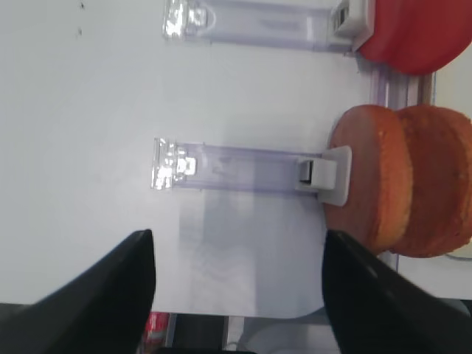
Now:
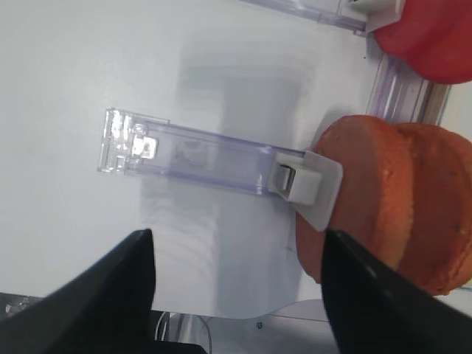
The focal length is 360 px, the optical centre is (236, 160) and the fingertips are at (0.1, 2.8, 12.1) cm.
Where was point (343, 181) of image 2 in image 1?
[353, 158]
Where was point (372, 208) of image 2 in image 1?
[376, 164]
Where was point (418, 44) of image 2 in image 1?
[391, 45]
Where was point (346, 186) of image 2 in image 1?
[355, 161]
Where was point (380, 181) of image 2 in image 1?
[377, 142]
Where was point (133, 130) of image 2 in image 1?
[176, 153]
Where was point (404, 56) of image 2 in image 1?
[384, 58]
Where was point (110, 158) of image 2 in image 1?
[160, 177]
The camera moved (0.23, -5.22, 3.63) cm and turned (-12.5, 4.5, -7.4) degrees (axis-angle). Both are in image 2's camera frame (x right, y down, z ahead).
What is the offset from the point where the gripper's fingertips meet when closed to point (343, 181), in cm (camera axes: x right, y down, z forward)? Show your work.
Same point in image 1: (353, 158)
Lens distortion: small
Without the rotation = (353, 158) rotated by (12.5, -4.5, 7.4) degrees = (329, 93)
Shift in y = 93 − 181 = -88 px
Pixels from centre = 93 − 160 = -67 px
Depth = (focal length × move down − pixels from centre × move ahead) ÷ shift = (360 × (-5.22) − (-67) × 3.63) ÷ (-88) = (-1879.2 − (-243.21)) ÷ (-88) = -1635.99 ÷ (-88) = 18.6 cm
Right of the camera = (x − centre x) × depth ÷ focal length = (343 − 236) × 18.6 ÷ 360 = 5.5 cm
Down from the camera = (y − centre y) × depth ÷ focal length = (181 − 160) × 18.6 ÷ 360 = 1.1 cm
From the fingertips = (right, down, depth) − fingertips = (5.5, 1.1, 18.6) − (0.1, 2.8, 12.1) = (5.4, -1.7, 6.5) cm
Would the fingertips close on that exact spot? no
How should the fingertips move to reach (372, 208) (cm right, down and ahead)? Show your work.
Same point in image 1: (376, 164)
Lens distortion: small
Without the rotation = (376, 164) rotated by (12.5, -4.5, 7.4) degrees = (350, 102)
Shift in y = 102 − 208 = -106 px
Pixels from centre = 102 − 160 = -58 px
Depth = (focal length × move down − pixels from centre × move ahead) ÷ shift = (360 × (-5.22) − (-58) × 3.63) ÷ (-106) = (-1879.2 − (-210.54)) ÷ (-106) = -1668.66 ÷ (-106) = 15.7 cm
Right of the camera = (x − centre x) × depth ÷ focal length = (372 − 236) × 15.7 ÷ 360 = 5.9 cm
Down from the camera = (y − centre y) × depth ÷ focal length = (208 − 160) × 15.7 ÷ 360 = 2.1 cm
From the fingertips = (right, down, depth) − fingertips = (5.9, 2.1, 15.7) − (0.1, 2.8, 12.1) = (5.8, -0.7, 3.6) cm
Would the fingertips close on that exact spot? no
